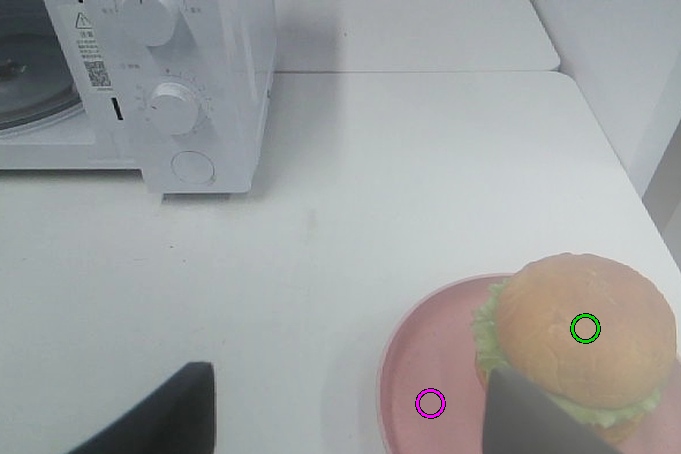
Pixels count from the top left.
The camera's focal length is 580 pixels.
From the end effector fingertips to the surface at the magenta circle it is 25 cm.
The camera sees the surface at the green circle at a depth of 30 cm.
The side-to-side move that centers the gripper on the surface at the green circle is 12 cm right.
